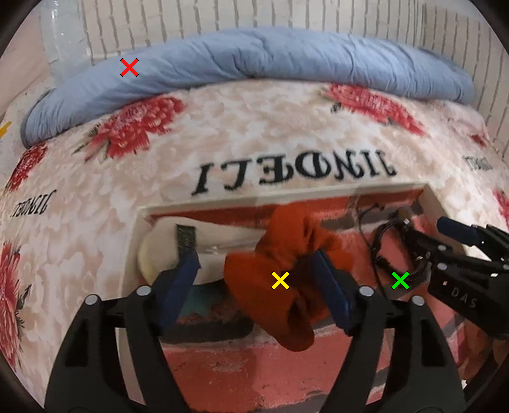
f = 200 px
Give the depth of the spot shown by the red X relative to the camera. That's 36.9 cm.
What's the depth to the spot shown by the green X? The camera is 13.5 cm from the spot shown by the green X.
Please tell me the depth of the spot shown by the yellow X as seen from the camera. I'd say 11.3 cm.
